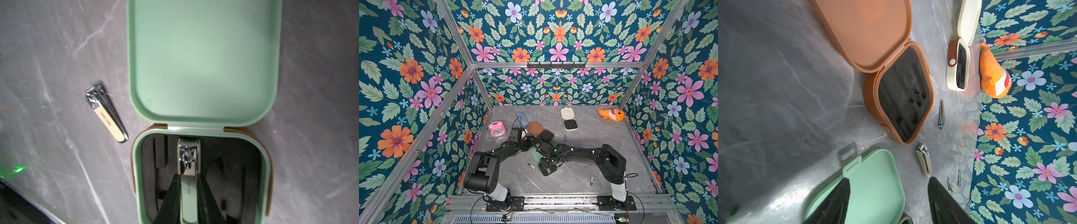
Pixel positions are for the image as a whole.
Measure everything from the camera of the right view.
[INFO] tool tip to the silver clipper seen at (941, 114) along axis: 7 inches.
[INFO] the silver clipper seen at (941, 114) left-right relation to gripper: Right.
